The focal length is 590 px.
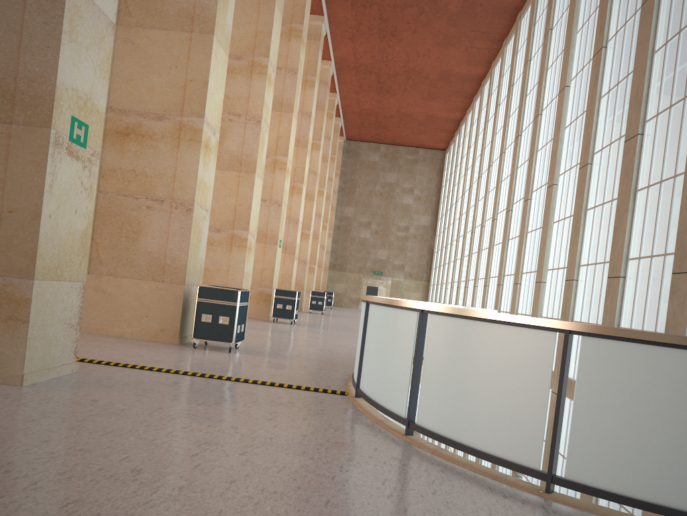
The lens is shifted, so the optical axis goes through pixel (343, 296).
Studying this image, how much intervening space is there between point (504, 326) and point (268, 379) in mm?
5587

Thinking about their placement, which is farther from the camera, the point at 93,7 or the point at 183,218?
the point at 183,218

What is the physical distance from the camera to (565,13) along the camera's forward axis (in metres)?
22.7

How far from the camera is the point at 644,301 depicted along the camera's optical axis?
1342cm

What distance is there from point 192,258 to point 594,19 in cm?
1494

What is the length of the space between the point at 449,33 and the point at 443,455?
32789 mm

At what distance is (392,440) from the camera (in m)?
7.53

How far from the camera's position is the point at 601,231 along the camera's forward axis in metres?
16.5

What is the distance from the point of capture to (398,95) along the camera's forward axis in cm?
4607

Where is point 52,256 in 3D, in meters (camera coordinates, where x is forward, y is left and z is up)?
(8.46, 4.14, 0.58)

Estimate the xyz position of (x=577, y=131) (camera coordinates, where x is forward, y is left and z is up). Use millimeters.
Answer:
(19660, -7743, 5477)

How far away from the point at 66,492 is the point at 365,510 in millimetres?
2392

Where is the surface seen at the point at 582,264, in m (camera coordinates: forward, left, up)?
(17.71, -7.11, 0.97)

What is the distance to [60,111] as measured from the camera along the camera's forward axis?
8.22m

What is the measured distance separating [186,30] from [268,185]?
13264 mm

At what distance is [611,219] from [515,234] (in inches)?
420

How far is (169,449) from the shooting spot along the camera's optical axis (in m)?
6.02

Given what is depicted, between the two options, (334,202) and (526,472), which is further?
(334,202)

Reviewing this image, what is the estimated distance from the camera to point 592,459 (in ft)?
18.9

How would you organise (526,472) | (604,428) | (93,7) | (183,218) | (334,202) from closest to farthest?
(604,428) < (526,472) < (93,7) < (183,218) < (334,202)

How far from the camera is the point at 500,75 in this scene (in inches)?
1353

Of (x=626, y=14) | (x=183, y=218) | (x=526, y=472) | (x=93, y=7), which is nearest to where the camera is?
(x=526, y=472)

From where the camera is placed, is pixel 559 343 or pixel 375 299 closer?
pixel 375 299
